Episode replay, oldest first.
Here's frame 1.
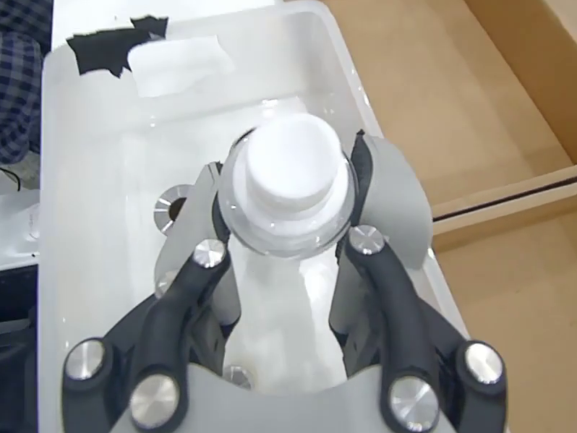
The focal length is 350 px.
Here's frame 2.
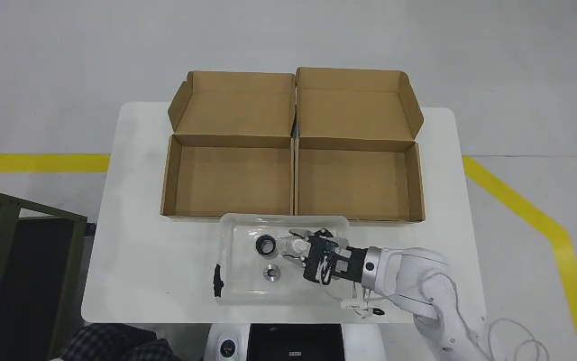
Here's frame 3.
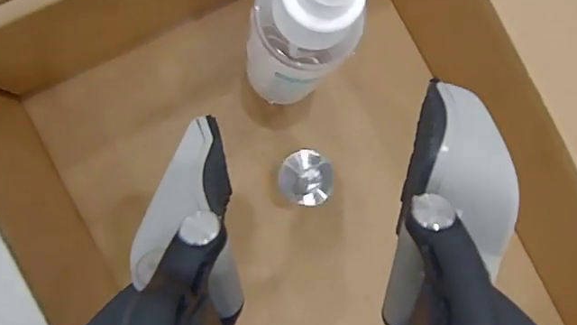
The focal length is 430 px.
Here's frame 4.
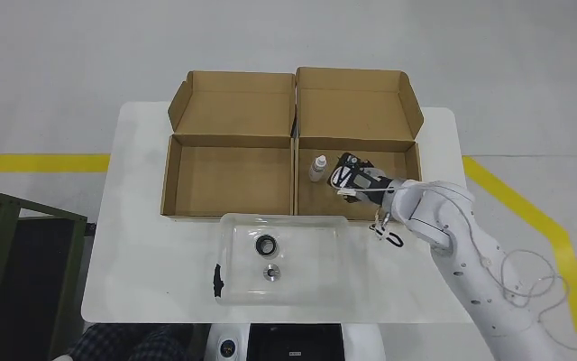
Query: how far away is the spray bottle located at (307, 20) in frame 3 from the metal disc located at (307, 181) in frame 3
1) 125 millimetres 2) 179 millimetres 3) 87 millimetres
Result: 1) 125 millimetres
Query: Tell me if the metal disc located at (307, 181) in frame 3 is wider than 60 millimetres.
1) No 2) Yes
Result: 1) No
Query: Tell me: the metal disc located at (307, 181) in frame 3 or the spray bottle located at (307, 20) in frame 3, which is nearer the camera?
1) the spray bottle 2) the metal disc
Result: 1) the spray bottle
